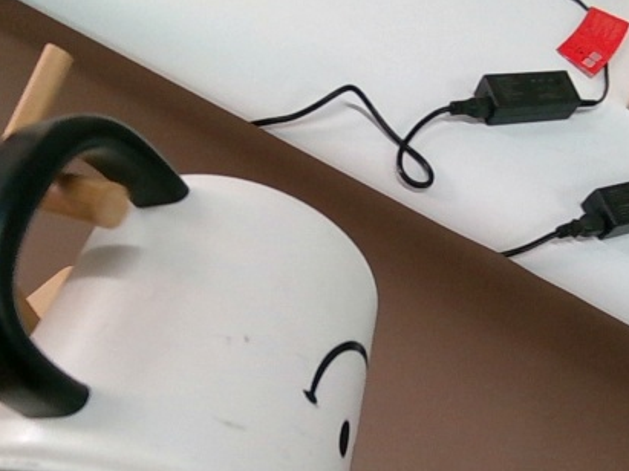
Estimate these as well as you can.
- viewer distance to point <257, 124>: 58 centimetres
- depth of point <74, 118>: 11 centimetres
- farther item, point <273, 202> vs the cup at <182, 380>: point <273, 202>
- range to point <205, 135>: 55 centimetres
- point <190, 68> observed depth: 60 centimetres
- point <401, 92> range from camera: 63 centimetres
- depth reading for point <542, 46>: 71 centimetres
